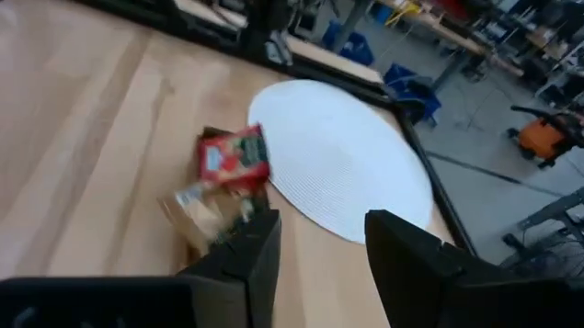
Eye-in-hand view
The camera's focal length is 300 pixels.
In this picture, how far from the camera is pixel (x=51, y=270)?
9.4 in.
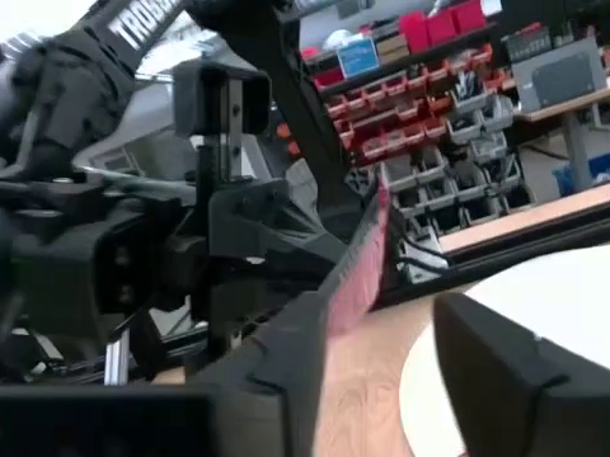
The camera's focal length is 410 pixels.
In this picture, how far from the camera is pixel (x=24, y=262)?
6.6 in.
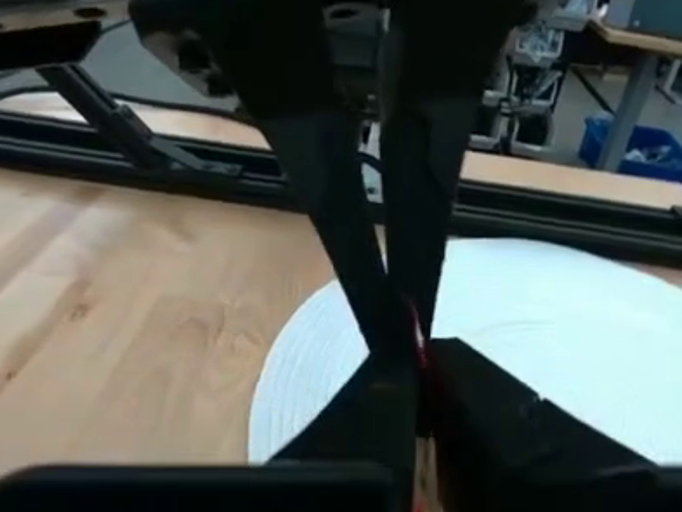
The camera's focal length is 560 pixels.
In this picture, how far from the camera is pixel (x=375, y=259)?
4.3 in.
